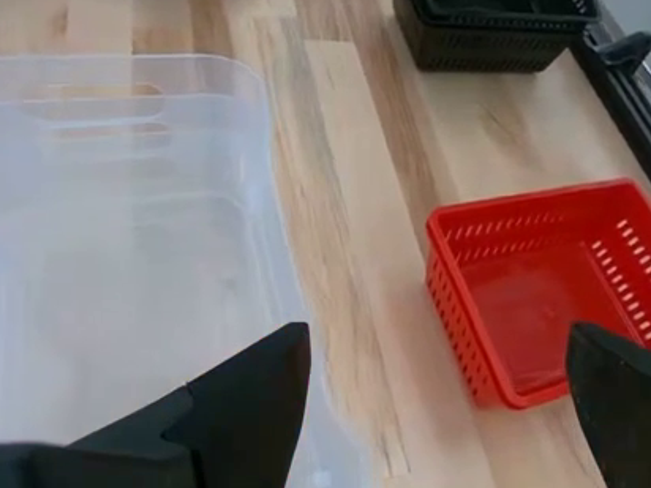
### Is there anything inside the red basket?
No, it's empty.

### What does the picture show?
It shows a clear bin, a red basket and some black baskets on a wooden surface, seen past a gripper's dark fingers.

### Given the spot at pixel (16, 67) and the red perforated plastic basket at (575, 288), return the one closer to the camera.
The spot at pixel (16, 67).

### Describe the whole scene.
A clear plastic bin sits on the left of a light wooden surface, with a red perforated basket on the right. Black baskets are stacked near the top, beside a dark bar at the edge. Two dark gripper fingers reach in from the bottom and right.

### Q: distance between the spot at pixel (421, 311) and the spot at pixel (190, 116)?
0.174 meters.

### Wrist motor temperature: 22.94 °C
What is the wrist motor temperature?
The wrist motor temperature is 22.94 °C.

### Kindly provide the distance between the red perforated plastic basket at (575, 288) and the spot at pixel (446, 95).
0.195 meters.

